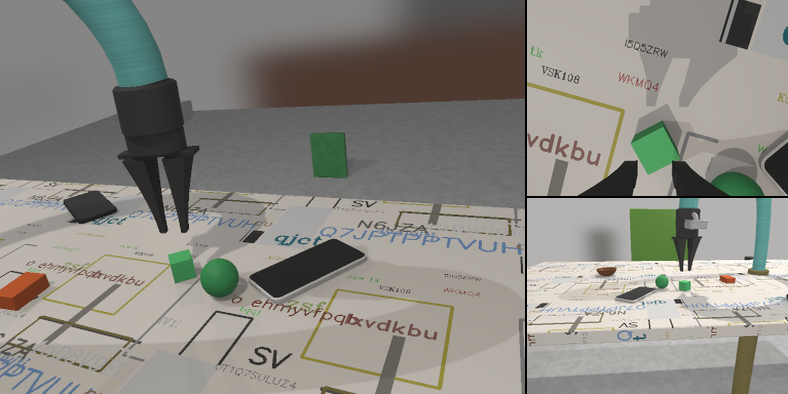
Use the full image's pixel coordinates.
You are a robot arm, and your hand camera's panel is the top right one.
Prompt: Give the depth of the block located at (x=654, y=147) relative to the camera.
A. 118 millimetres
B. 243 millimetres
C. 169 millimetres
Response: C

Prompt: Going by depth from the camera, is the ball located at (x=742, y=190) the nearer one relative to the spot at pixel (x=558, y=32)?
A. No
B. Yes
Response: B

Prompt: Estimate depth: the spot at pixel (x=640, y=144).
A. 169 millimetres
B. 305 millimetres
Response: A

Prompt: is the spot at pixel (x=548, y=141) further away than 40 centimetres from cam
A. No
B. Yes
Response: A

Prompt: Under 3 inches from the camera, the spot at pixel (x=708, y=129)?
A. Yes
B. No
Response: B

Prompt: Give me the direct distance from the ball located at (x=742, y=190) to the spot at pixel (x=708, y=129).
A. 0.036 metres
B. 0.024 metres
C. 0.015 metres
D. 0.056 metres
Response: D

